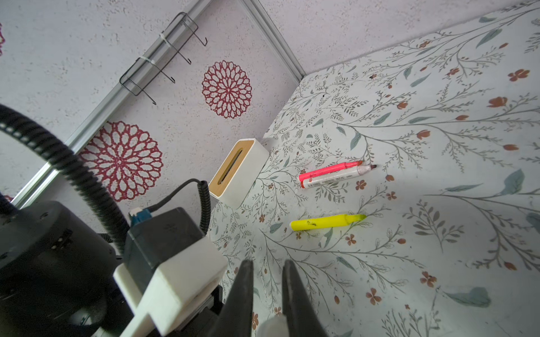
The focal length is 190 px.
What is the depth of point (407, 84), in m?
0.332
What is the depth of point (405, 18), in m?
0.405
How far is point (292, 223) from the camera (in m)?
0.317
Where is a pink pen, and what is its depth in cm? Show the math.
Pixel: (336, 167)
Edges: (299, 179), (361, 160)
Size in the image = sqrt((361 - 299)^2 + (179 - 160)^2) = 65 px
Real size ≈ 11.4 cm
Distance = focal length * real size / size in the image = 190 * 11.4 / 65 = 33.3 cm
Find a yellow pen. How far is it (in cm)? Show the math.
Pixel: (340, 220)
Edges: (290, 227), (366, 217)
Size in the image = sqrt((366 - 290)^2 + (227 - 217)^2) = 77 px
Real size ≈ 11.7 cm
Distance = focal length * real size / size in the image = 190 * 11.7 / 77 = 28.9 cm
